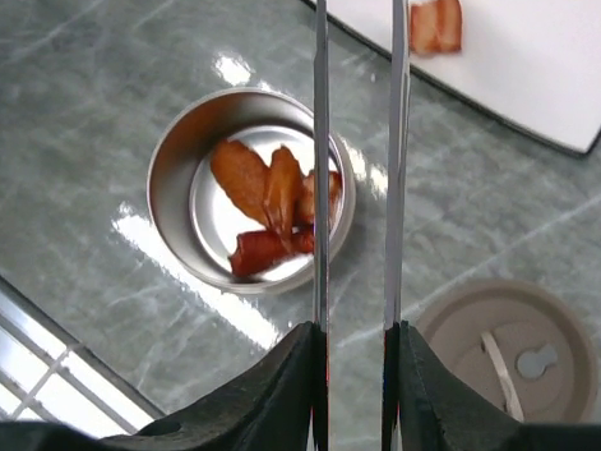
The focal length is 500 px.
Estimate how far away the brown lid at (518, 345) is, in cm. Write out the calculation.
Physical size ≈ 10.6 cm
Edge pixels: (449, 292), (592, 403)
Size in the image = sqrt((592 - 449)^2 + (403 - 292)^2) = 181 px
Distance from the camera = focal length * physical size / size in the image = 500 * 10.6 / 181 = 29.3 cm
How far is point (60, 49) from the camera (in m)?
0.34
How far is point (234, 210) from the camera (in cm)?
31.8
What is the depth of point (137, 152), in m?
0.33
